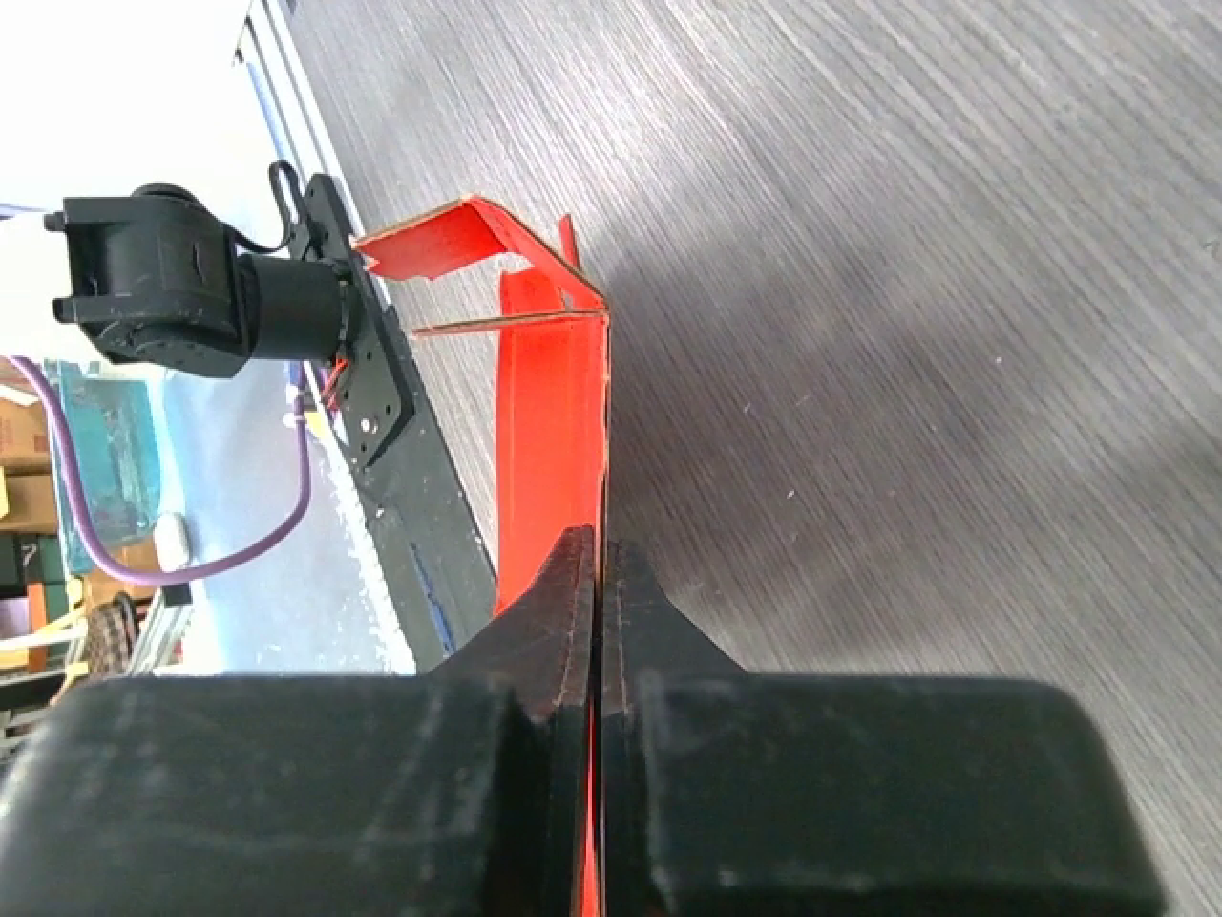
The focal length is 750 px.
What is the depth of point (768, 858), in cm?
3.0
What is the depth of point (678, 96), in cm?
28.1
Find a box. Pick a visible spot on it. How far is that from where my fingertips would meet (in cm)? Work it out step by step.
Where the fingertips would meet: at (599, 548), depth ≈ 14.9 cm
Box: at (27, 495), depth ≈ 332.0 cm
Ahead = object depth − fingertip depth = 332.0 − 14.9 = 317.1 cm
Right of the fingertips ≈ -262.9 cm
Down from the fingertips ≈ 15.2 cm
Straight-line distance = √(ahead² + right² + down²) = √(317.1² + (-262.9)² + 15.2²) = 412.2 cm
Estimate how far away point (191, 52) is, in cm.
60.6
